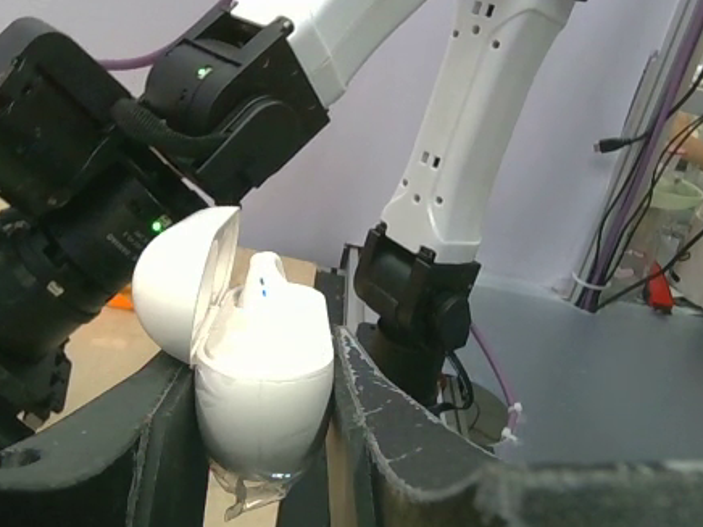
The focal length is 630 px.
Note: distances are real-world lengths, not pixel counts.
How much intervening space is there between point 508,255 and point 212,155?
596 mm

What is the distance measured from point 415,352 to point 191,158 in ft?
0.862

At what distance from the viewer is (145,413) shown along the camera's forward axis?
9.1 centimetres

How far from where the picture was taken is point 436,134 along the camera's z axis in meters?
0.433

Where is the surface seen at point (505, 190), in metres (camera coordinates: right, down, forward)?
(0.185, -0.088, 0.771)

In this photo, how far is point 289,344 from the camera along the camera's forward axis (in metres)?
0.109

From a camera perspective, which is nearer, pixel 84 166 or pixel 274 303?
pixel 274 303

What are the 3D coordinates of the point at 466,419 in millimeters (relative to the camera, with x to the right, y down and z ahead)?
(96, 131, 540)

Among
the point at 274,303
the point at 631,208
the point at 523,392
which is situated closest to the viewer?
the point at 274,303

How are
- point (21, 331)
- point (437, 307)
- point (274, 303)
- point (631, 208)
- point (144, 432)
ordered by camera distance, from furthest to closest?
point (631, 208), point (437, 307), point (21, 331), point (274, 303), point (144, 432)

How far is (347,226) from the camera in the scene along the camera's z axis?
80.4cm

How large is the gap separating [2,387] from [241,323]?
0.218 metres

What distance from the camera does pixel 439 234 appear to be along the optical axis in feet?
1.446

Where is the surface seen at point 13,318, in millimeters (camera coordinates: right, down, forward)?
(-150, 24, 268)

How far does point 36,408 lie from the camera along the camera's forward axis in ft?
0.943

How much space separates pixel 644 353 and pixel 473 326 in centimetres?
19.9

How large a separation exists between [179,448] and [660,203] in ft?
2.610

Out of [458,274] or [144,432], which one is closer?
[144,432]

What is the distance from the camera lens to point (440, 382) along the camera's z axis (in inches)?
22.51

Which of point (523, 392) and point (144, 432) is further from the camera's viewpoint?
point (523, 392)

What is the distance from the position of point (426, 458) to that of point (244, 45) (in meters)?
0.256

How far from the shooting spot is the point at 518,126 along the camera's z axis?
737mm

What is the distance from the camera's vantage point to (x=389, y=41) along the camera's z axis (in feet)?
2.319
